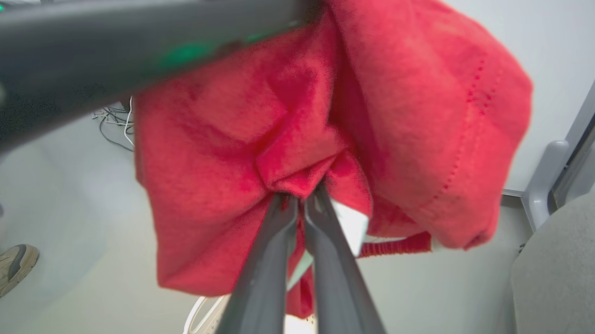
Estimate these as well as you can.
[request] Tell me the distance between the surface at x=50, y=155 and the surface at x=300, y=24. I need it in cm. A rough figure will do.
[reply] 186 centimetres
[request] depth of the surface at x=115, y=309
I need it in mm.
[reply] 612 millimetres
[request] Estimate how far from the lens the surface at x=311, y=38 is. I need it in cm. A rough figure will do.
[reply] 8 centimetres
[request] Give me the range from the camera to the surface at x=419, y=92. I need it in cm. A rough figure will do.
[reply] 7 centimetres
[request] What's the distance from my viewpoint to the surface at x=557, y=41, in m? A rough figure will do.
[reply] 0.42 metres
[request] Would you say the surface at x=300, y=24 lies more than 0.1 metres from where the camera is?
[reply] No
